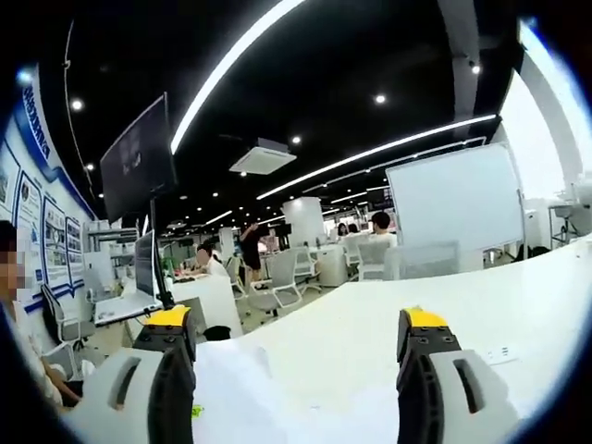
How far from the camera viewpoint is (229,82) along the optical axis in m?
1.790

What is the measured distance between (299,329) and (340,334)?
0.476ft

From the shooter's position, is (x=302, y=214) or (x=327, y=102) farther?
(x=302, y=214)

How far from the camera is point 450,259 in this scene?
0.717 metres

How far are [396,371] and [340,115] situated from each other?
3331 millimetres

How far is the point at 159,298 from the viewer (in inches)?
23.47

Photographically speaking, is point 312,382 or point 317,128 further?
point 317,128

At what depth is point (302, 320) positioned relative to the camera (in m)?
0.638

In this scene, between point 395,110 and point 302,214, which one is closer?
point 395,110

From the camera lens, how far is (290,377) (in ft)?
1.043

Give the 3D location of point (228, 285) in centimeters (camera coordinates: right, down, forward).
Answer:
(-74.3, 67.4, 198.1)

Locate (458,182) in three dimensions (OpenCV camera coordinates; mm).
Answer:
(954, -245, 830)

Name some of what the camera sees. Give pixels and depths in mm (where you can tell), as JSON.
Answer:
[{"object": "small socket strip", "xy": [505, 353]}, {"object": "white sheet", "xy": [230, 388]}, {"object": "whiteboard", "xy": [452, 213], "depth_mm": 861}, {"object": "white table", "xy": [371, 324], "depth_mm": 501}, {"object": "dark monitor", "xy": [137, 162], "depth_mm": 521}]

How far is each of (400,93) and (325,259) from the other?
126.90 inches

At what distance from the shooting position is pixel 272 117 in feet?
8.700

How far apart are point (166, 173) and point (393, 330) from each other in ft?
2.699

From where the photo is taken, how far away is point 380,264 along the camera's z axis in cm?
204.3

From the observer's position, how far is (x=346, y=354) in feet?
1.227
